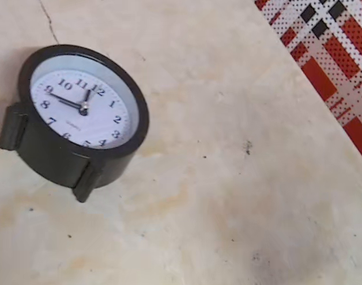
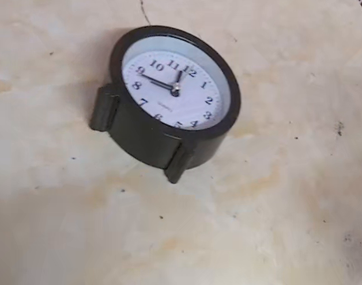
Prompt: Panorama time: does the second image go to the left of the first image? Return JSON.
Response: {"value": "yes"}

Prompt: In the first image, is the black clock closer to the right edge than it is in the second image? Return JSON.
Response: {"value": "no"}

